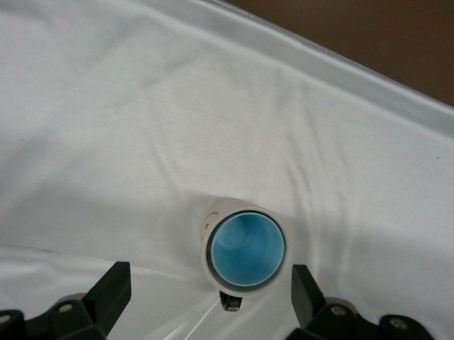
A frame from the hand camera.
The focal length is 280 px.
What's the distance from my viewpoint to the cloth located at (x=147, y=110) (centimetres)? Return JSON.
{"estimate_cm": 33.6}
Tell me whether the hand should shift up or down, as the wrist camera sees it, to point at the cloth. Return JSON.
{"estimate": "up"}
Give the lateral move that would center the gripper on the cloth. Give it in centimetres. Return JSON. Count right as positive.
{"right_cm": -9.1}
